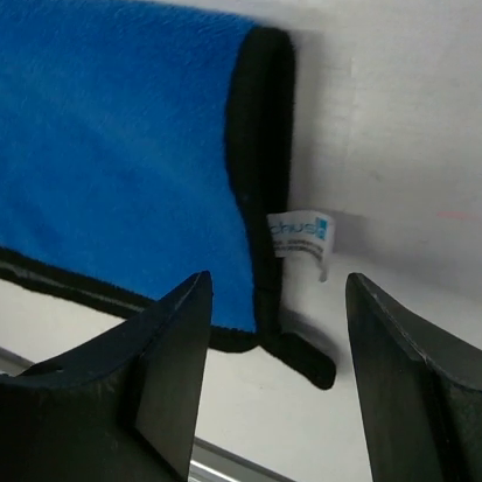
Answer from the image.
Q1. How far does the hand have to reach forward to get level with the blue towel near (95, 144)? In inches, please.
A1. 2.2 in

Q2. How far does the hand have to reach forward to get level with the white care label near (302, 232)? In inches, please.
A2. 0.8 in

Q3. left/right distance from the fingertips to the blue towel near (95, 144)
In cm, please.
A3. left by 7.1 cm

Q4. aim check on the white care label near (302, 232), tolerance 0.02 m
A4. yes

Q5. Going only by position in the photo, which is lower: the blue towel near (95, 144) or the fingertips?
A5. the fingertips

